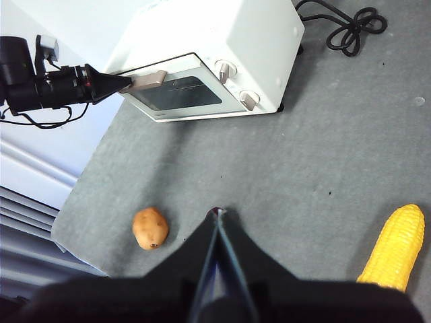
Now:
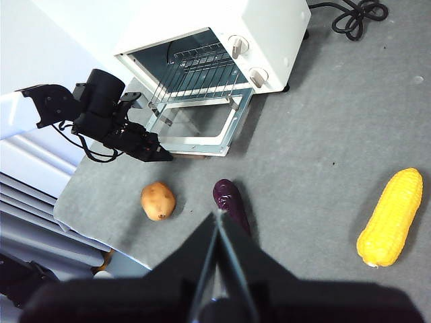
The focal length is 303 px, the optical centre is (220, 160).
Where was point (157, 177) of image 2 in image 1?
[151, 201]
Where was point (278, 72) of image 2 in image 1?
[270, 94]
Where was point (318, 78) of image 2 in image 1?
[313, 97]
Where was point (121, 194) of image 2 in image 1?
[116, 216]
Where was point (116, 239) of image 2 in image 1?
[109, 267]
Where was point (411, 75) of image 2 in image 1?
[411, 96]
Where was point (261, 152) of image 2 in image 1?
[255, 177]
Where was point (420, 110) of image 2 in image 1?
[422, 135]
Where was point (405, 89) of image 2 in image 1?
[405, 112]
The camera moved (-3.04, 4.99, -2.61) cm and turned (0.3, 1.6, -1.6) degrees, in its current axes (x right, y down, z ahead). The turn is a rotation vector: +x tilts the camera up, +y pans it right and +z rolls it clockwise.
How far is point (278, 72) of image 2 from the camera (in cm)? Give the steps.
In image 1: (270, 94)
Lens distortion: small
Without the rotation = (270, 94) rotated by (-0.3, -1.6, 1.6) degrees = (263, 97)
Shift in y = 97 − 72 = 25 px
Pixels from centre = 97 − 160 = -63 px
Depth = (focal length × move down − pixels from centre × move ahead) / shift = (303 × 4.99 − (-63) × (-2.61)) / 25 = (1511.97 − 164.43) / 25 = 1347.54 / 25 = 53.9 cm
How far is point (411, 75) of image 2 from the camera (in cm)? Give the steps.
In image 1: (411, 96)
Lens distortion: small
Without the rotation = (411, 96) rotated by (-0.3, -1.6, 1.6) degrees = (401, 104)
Shift in y = 104 − 75 = 29 px
Pixels from centre = 104 − 160 = -56 px
Depth = (focal length × move down − pixels from centre × move ahead) / shift = (303 × 4.99 − (-56) × (-2.61)) / 29 = (1511.97 − 146.16) / 29 = 1365.81 / 29 = 47.1 cm
